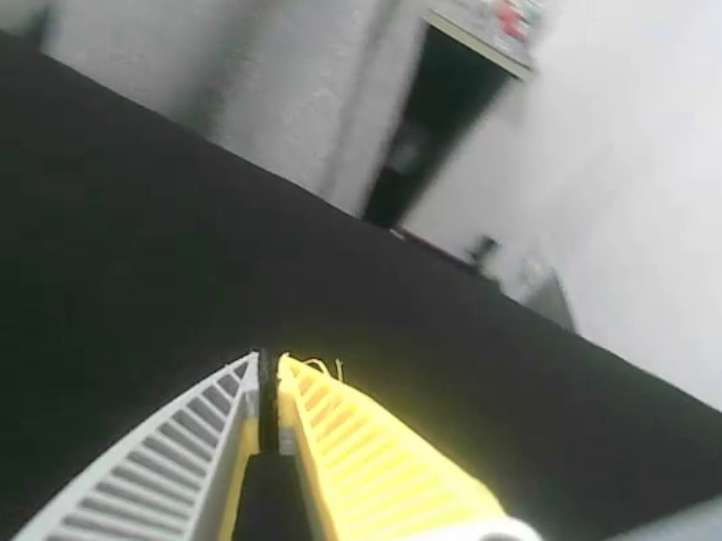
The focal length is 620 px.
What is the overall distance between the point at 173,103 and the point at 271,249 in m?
0.216

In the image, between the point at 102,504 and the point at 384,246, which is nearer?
the point at 102,504

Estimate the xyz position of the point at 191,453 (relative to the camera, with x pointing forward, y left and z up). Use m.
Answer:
(0.100, 0.027, -0.029)

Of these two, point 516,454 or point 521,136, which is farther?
point 521,136

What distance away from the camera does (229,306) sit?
339 mm

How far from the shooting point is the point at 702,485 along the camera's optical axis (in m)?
0.452

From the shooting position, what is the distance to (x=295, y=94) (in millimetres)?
516

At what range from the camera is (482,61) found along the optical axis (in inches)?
47.79

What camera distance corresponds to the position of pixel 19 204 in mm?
315

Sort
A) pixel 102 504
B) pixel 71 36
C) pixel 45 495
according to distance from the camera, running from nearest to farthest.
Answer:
1. pixel 102 504
2. pixel 45 495
3. pixel 71 36

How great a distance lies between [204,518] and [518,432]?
33.0 centimetres

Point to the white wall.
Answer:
(646,180)

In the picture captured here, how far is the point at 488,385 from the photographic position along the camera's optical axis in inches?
16.07

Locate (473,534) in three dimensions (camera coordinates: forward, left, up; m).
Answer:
(0.080, -0.014, -0.033)

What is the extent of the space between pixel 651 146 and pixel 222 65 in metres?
0.984

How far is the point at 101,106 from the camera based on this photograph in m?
0.409

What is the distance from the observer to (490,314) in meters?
0.467

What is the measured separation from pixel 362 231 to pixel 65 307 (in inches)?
8.95
